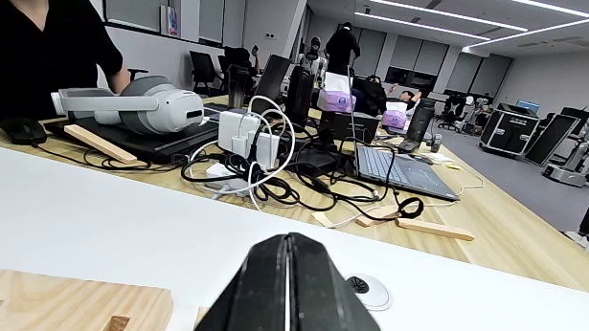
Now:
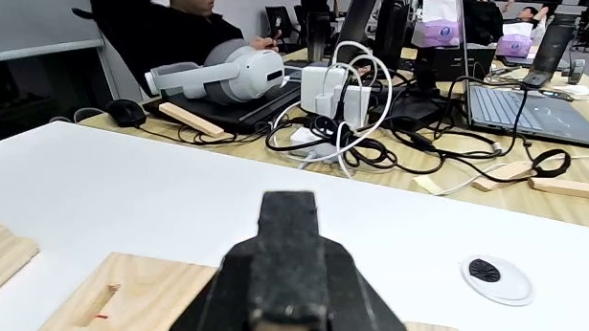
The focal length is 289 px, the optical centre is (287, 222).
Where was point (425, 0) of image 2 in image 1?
[327, 74]
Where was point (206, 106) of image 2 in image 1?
[119, 133]
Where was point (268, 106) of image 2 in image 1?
[186, 141]
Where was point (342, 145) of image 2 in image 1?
[253, 182]
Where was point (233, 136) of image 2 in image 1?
[146, 164]
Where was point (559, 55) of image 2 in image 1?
[424, 130]
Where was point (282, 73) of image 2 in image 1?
[201, 113]
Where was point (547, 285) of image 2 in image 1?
[402, 296]
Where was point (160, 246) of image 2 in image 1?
[52, 266]
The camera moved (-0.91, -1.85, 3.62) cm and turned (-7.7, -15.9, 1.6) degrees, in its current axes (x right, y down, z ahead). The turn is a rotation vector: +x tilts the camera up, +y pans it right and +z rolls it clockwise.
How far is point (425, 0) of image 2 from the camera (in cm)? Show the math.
Same point in image 1: (327, 74)
Lens distortion: small
Without the rotation = (327, 74) rotated by (7.7, 15.9, -1.6) degrees = (417, 3)
Shift in x = 417 - 425 = -8 px, too small to triangulate
Estimated depth ≈ 93.9 cm
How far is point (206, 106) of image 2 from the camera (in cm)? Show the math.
Same point in image 1: (119, 133)
Lens distortion: small
Without the rotation = (119, 133) rotated by (7.7, 15.9, -1.6) degrees = (206, 105)
Shift in y = 105 - 106 = -1 px, too small to triangulate
Estimated depth ≈ 60.0 cm
